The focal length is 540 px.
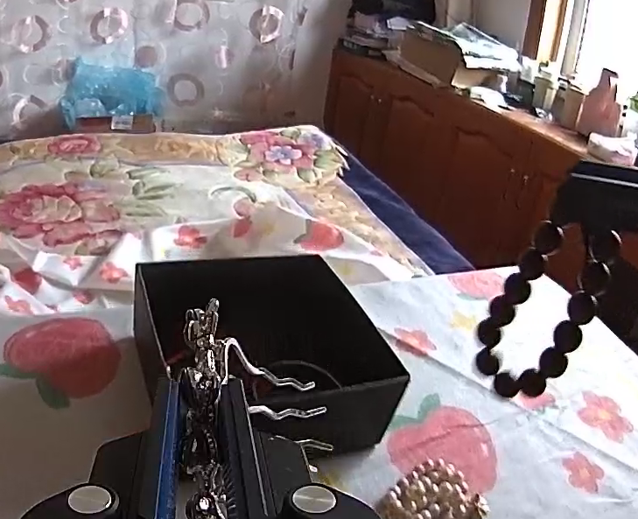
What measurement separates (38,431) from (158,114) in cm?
196.0

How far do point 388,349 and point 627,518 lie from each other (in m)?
0.209

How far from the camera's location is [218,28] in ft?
6.483

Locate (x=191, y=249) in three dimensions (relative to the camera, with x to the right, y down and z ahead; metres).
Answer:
(-0.233, -0.018, 0.969)

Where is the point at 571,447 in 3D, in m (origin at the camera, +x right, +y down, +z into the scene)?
(0.184, 0.128, 0.335)

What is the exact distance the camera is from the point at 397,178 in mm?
2050

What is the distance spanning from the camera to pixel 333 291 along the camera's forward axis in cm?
34.8

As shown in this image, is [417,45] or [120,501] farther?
[417,45]

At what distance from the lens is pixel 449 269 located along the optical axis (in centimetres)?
112.6

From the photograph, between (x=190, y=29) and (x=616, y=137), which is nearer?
(x=616, y=137)

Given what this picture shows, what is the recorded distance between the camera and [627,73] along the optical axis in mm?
1701

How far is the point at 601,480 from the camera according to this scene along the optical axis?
312 millimetres

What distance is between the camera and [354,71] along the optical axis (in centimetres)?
220.4

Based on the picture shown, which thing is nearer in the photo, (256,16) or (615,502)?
(615,502)

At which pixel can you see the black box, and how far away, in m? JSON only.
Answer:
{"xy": [271, 331], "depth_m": 0.365}

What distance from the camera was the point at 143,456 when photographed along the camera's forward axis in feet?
0.275

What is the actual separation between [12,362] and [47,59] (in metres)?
1.835

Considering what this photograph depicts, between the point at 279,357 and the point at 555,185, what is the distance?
1342 mm

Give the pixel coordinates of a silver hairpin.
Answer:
(205,367)
